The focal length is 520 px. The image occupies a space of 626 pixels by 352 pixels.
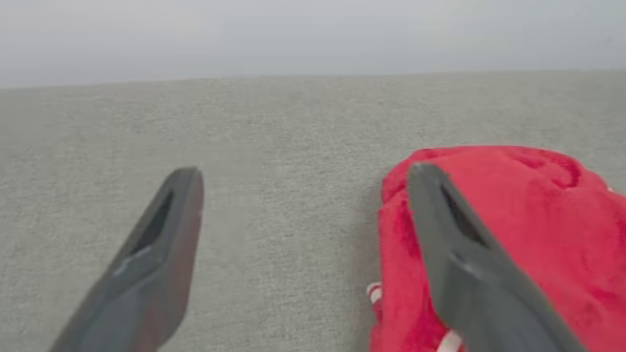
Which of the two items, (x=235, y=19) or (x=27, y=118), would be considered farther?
(x=235, y=19)

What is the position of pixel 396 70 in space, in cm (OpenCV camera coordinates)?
(10.8, -13.8, 66.9)

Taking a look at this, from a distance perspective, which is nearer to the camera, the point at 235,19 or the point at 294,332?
the point at 294,332

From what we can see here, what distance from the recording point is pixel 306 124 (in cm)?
41.6

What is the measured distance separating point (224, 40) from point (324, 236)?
341 mm

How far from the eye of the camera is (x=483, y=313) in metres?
0.077

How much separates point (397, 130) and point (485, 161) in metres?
0.137

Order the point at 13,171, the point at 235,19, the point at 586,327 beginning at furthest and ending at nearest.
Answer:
the point at 235,19 > the point at 13,171 > the point at 586,327

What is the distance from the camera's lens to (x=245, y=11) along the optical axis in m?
0.567

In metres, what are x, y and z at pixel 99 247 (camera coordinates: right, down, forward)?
(-0.126, 0.042, 0.313)

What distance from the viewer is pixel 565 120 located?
0.444 meters

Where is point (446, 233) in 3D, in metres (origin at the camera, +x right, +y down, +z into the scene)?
(0.022, 0.009, 0.087)

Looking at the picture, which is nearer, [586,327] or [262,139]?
[586,327]

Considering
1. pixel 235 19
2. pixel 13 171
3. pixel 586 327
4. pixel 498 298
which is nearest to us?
pixel 498 298

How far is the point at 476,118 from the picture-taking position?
0.436 metres

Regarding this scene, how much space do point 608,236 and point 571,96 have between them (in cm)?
26.0

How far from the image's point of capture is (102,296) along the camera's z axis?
7.8 cm

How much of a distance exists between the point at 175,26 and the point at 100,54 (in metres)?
0.089

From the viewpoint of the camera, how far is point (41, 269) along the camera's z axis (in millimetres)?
302

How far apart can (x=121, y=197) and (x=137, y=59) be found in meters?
0.284

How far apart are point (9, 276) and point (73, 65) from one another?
339mm

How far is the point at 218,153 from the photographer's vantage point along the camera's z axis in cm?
38.1

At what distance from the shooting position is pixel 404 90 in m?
0.466
